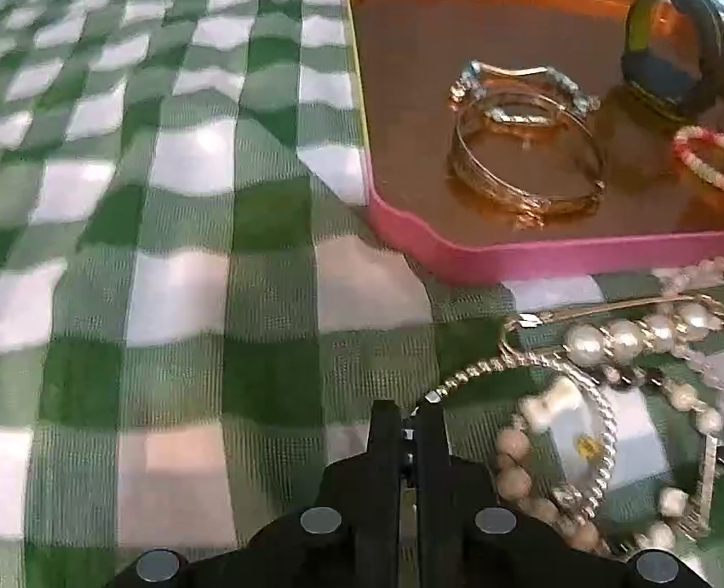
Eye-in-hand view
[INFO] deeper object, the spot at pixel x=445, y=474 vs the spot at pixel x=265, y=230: The spot at pixel x=265, y=230.
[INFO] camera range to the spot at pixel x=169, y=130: 0.187 m.
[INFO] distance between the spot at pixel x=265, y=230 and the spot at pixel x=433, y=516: 0.114 m.
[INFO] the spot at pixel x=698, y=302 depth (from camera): 0.150 m.
